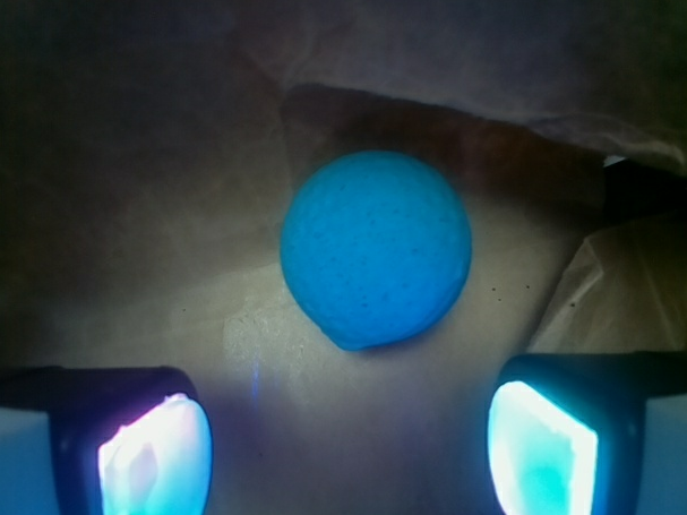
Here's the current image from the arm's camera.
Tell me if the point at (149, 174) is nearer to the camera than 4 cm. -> no
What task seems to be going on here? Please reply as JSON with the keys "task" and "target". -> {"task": "possibly reaching to pick up an object", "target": "blue ball"}
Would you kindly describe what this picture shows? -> A speckled blue ball rests on a dim, brownish surface with crumpled, paper-like material around it, and two brightly lit gripper fingers are visible at the bottom corners.
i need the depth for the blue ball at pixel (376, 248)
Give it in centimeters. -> Maybe 6.6 cm.
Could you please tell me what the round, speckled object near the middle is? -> It looks like a blue ball with a speckled surface.
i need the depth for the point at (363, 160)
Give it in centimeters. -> I'd say 7.4 cm.
